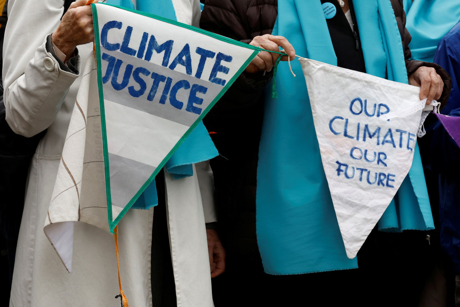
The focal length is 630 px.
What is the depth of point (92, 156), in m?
1.338
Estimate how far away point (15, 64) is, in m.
1.338
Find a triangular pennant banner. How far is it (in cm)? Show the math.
Location: (154, 92)
Edge pixels: (110, 226), (180, 24)
Size in pixels = sqrt((180 - 110)^2 + (226 - 24)^2) = 214 px
Physical size: about 45.0 cm
Depth = focal length * physical size / size in pixels = 630 * 45.0 / 214 = 132.5 cm
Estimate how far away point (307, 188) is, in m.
1.530
